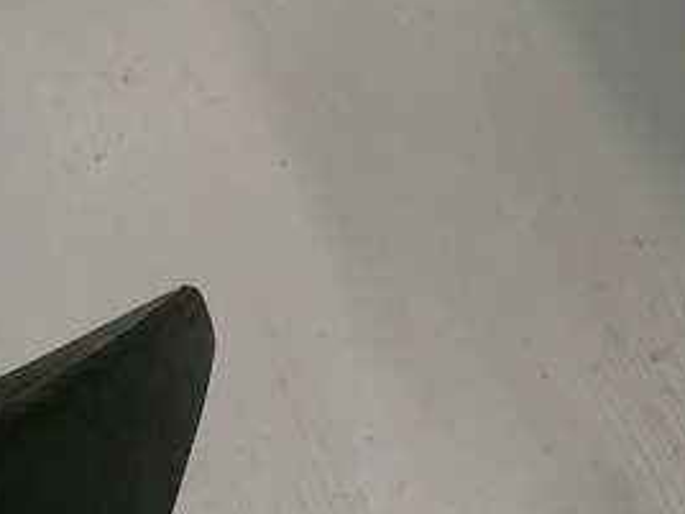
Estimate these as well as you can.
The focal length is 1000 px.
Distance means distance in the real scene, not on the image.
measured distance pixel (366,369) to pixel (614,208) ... 0.103 m
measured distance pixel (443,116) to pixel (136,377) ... 0.254 m
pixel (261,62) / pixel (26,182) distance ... 0.099 m
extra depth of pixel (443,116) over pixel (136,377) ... 0.237 m
